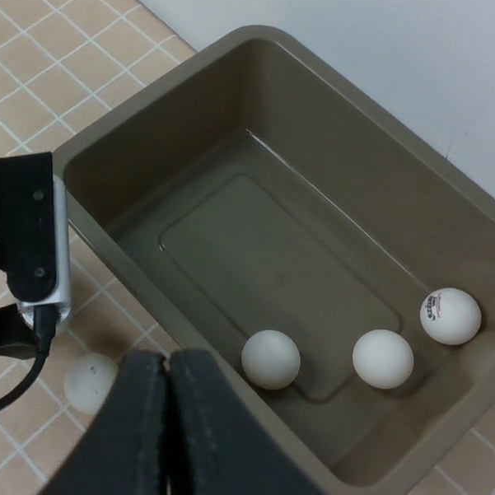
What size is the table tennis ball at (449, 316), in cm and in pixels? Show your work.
Real size ~ 3.9 cm
Endpoints: (430, 336), (470, 296)
Size in the image = sqrt((470 - 430)**2 + (336 - 296)**2) = 57 px
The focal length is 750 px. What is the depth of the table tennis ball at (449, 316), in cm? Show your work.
Depth = focal length * real size / size in the image = 750 * 3.9 / 57 = 51.3 cm
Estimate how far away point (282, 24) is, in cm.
57.4
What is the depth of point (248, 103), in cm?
61.2
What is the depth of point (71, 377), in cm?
49.6
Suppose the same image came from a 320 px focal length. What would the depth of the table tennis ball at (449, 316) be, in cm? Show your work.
Depth = focal length * real size / size in the image = 320 * 3.9 / 57 = 21.9 cm
